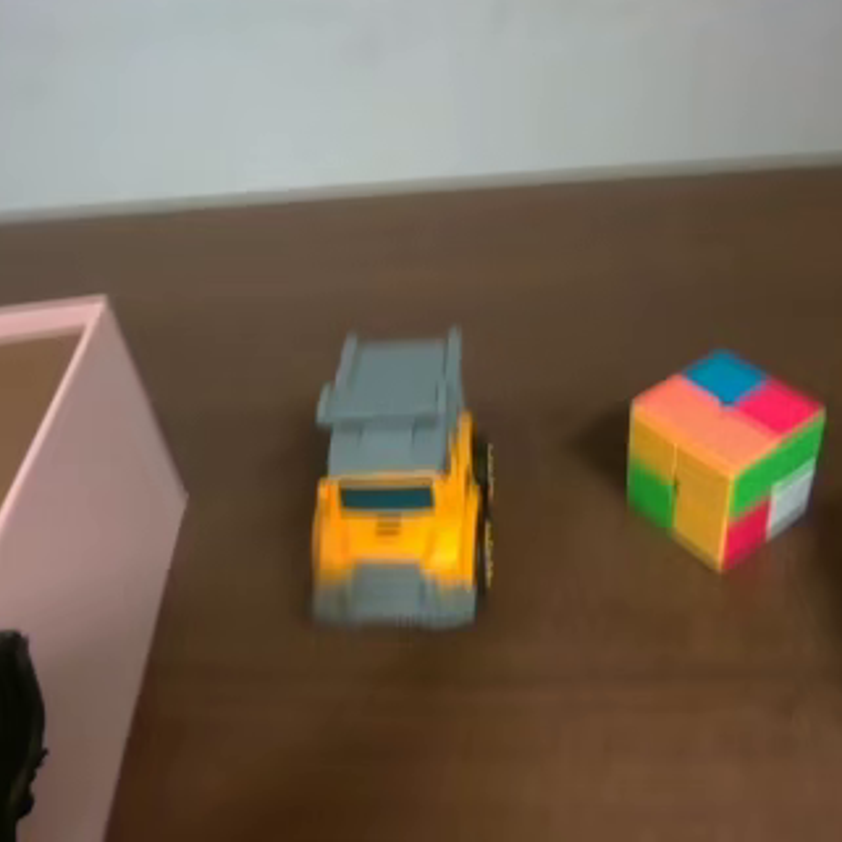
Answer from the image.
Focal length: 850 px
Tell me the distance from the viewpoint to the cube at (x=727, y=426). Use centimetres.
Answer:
30.2 centimetres
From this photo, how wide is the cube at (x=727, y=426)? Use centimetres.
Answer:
7.6 centimetres
